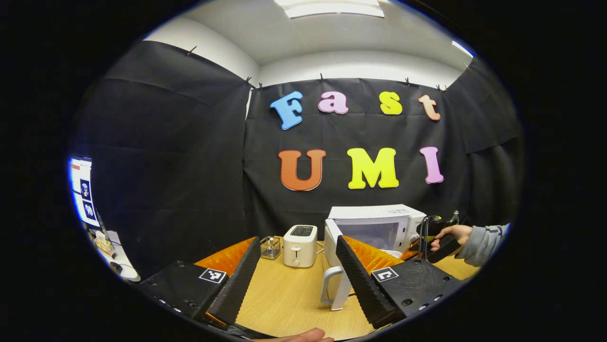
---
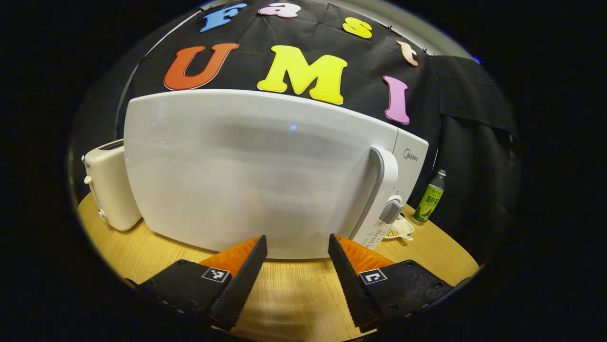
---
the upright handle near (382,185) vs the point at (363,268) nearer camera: the point at (363,268)
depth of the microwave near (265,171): 13.2 centimeters
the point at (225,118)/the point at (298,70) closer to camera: the point at (225,118)
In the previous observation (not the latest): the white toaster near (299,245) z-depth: 49.1 centimeters
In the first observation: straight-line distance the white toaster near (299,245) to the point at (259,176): 62.8 centimeters
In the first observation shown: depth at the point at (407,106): 85.3 centimeters
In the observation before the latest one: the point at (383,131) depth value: 88.9 centimeters
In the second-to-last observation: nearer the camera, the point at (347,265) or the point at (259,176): the point at (347,265)
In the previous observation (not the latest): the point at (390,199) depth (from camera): 82.5 centimeters
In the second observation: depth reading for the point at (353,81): 49.1 centimeters
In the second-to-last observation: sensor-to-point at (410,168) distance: 80.6 centimeters
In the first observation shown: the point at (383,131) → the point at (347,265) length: 102.8 centimeters
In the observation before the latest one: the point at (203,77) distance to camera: 62.1 centimeters
